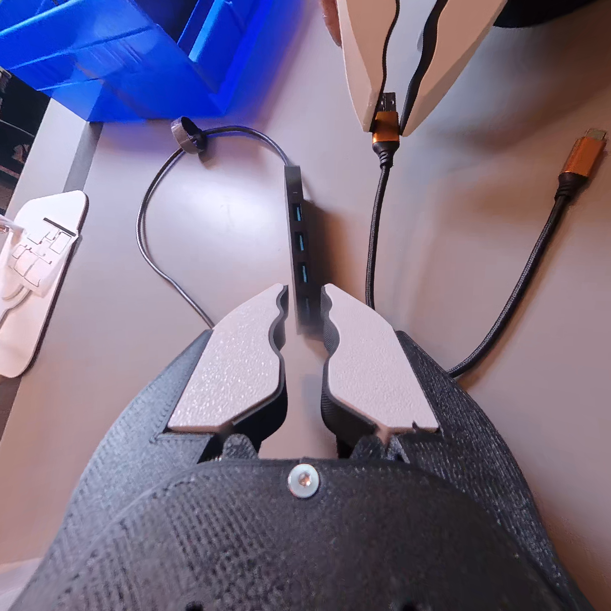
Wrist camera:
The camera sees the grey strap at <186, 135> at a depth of 22.9 centimeters.
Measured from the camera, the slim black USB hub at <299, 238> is 15.2 centimeters away.
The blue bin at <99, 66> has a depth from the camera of 23.4 centimeters.
